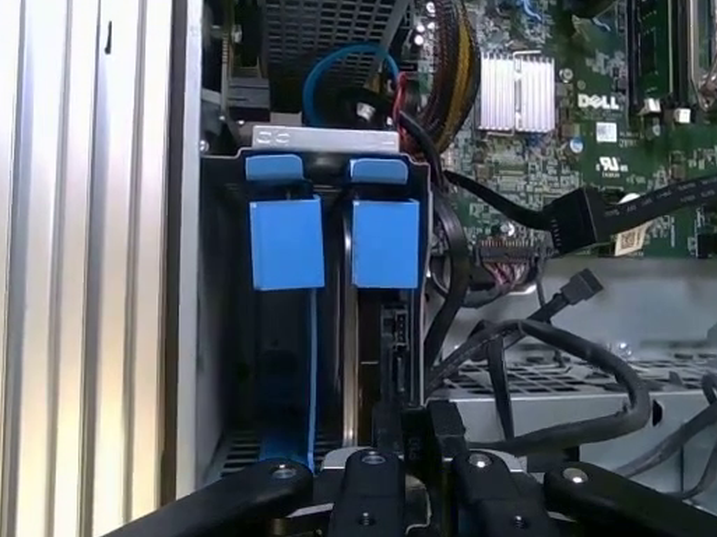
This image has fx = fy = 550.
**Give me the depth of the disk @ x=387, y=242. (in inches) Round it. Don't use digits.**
seven inches

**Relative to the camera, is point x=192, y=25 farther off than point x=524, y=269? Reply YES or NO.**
NO

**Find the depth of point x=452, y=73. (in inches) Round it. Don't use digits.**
nine inches

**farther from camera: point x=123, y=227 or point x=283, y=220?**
point x=123, y=227

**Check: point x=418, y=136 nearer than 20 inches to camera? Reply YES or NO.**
YES

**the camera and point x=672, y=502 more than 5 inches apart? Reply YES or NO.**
NO

